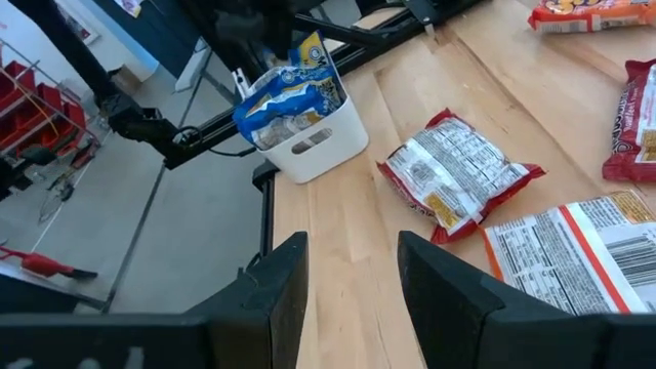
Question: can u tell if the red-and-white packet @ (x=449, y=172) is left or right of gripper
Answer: right

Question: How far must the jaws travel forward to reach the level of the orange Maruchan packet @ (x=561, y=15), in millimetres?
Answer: 328mm

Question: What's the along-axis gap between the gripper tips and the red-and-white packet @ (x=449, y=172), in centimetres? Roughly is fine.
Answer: 20cm

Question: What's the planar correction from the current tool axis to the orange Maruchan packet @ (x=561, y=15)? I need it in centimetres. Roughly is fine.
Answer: 26cm to the right and 11cm up

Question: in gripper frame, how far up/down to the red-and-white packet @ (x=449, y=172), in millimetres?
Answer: 40mm down

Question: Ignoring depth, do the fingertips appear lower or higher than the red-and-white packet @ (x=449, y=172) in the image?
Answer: lower

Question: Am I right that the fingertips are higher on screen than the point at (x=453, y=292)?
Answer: yes

